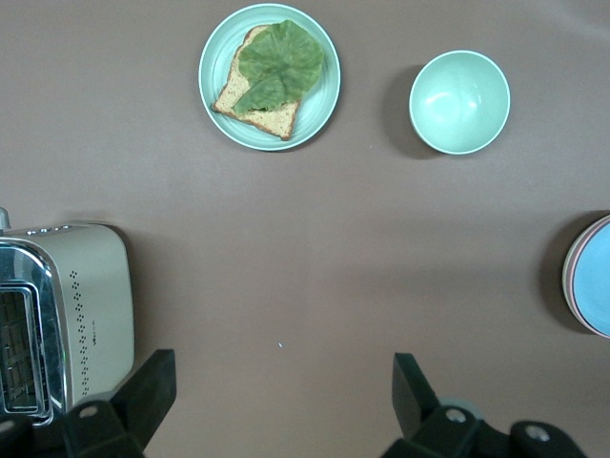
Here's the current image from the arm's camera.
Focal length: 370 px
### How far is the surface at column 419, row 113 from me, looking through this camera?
0.527 metres.

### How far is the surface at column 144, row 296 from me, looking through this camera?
0.576 metres.

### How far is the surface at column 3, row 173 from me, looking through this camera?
0.553 metres.

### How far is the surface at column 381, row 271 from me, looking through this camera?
0.571 metres.

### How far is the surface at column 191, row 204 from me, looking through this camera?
0.559 metres.

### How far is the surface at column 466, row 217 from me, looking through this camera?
0.561 metres.

